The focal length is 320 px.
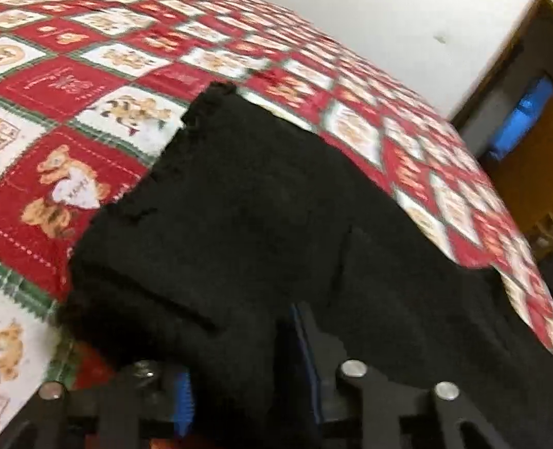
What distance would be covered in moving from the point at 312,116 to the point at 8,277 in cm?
33.1

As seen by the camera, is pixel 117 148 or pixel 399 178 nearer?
pixel 117 148

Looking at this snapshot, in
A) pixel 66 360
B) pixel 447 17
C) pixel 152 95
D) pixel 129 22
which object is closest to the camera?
pixel 66 360

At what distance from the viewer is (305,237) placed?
142 mm

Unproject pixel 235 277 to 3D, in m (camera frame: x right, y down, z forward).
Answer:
(-0.015, 0.019, 0.113)

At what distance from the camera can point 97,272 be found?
8.7 centimetres

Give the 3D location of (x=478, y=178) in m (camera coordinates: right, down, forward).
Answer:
(0.532, -0.120, 0.697)

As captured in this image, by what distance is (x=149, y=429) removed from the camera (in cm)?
5.9

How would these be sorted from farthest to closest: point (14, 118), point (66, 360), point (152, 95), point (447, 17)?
point (447, 17) → point (152, 95) → point (14, 118) → point (66, 360)

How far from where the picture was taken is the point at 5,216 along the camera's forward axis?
10.9 centimetres

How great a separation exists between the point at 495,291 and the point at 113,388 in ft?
1.103

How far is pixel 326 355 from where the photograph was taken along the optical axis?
8.4 cm

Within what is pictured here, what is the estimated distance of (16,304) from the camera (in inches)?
3.72

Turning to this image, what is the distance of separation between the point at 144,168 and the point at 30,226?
0.074 m

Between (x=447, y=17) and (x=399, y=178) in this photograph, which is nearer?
(x=399, y=178)

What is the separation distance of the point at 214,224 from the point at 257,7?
1.153m

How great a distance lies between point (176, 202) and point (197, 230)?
1.5 centimetres

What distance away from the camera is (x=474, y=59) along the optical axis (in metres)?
1.820

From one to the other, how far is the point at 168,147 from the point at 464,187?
57.8 centimetres

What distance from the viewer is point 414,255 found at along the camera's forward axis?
190 millimetres

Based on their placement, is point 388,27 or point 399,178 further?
point 388,27

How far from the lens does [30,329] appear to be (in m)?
0.093

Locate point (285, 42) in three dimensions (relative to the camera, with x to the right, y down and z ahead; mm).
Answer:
(28, -406, 621)
